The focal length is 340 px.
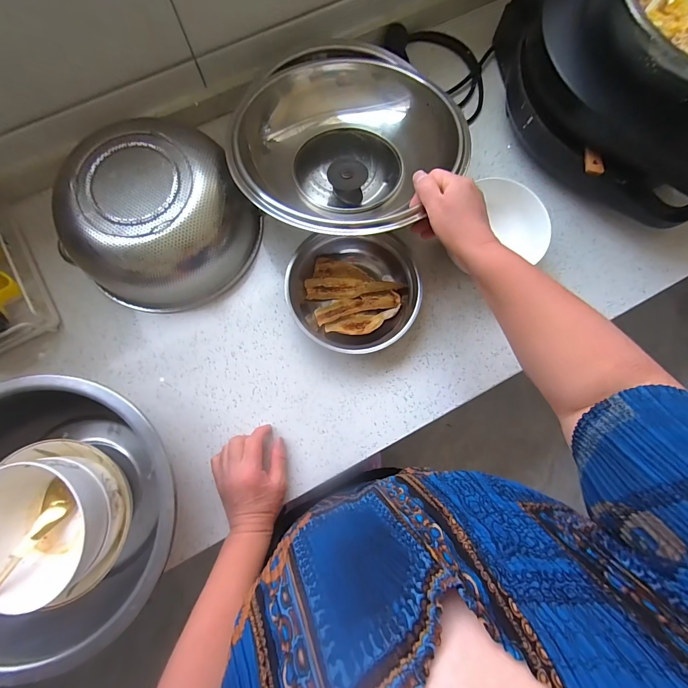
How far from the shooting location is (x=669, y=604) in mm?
150

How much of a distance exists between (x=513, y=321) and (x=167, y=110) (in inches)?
22.89

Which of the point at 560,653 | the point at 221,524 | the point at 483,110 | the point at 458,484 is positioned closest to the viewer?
the point at 560,653

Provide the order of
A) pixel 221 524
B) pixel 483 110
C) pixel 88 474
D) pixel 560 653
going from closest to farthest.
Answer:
pixel 560 653 → pixel 88 474 → pixel 221 524 → pixel 483 110

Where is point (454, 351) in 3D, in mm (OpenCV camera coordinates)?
(165, 12, 507)

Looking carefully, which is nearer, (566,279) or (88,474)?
(88,474)

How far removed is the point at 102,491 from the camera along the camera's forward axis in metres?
0.381

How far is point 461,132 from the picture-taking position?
1.424 ft

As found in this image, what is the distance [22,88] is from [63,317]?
0.375 metres

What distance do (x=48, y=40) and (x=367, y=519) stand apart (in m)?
0.858

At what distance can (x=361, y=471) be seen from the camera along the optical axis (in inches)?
43.55

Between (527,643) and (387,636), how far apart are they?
0.071m

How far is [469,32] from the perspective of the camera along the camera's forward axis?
1.981 ft

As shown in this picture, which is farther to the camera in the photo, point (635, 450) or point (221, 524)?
point (221, 524)

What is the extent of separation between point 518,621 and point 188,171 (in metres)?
0.536

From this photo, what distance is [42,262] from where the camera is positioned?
0.507 m

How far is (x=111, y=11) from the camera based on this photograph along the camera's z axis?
1.950 ft

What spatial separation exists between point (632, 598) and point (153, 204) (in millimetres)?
551

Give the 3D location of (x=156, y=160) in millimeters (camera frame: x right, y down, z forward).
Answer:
(-242, -236, 436)

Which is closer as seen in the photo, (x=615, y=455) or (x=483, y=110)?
(x=615, y=455)

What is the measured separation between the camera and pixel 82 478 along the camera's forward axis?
368mm

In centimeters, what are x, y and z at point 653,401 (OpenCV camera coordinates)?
(23.3, 4.3, 25.5)

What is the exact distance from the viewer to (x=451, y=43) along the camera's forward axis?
59.0 centimetres
